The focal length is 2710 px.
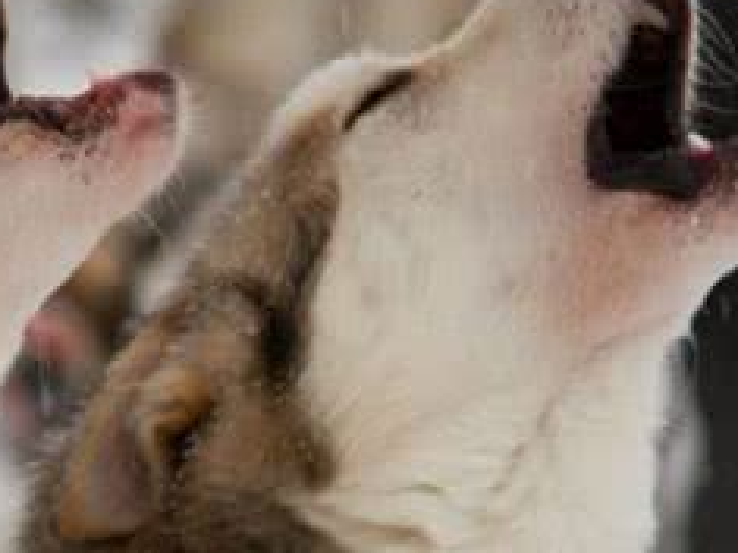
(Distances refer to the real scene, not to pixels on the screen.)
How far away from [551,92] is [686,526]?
3956 millimetres

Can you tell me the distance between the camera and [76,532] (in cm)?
337

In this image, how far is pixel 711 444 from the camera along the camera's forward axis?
22.5ft

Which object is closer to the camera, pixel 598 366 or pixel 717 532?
pixel 598 366

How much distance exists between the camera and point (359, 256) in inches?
136

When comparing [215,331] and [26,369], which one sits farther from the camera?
[26,369]

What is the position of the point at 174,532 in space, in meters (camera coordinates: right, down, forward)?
(-0.24, 0.32, 3.39)

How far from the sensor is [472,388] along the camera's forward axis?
11.1 ft

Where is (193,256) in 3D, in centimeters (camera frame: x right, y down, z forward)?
(-24, -3, 368)

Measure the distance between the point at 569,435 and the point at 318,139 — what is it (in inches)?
21.2

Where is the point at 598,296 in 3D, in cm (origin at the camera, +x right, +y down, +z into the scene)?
(28, 3, 340)

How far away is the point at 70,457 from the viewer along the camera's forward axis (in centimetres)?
351

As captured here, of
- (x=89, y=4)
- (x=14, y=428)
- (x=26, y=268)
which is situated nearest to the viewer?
(x=26, y=268)

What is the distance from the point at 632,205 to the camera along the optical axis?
3431mm

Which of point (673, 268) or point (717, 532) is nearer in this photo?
point (673, 268)

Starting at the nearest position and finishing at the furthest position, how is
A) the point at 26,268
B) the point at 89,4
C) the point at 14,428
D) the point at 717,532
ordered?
the point at 26,268 < the point at 717,532 < the point at 14,428 < the point at 89,4

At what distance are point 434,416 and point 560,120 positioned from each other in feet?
1.38

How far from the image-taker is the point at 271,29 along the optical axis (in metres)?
8.21

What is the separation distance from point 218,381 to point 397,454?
9.7 inches

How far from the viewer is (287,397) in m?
3.42

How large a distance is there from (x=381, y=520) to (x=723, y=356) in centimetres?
342

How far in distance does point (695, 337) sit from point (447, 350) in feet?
10.8

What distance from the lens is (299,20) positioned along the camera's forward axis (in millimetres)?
8062
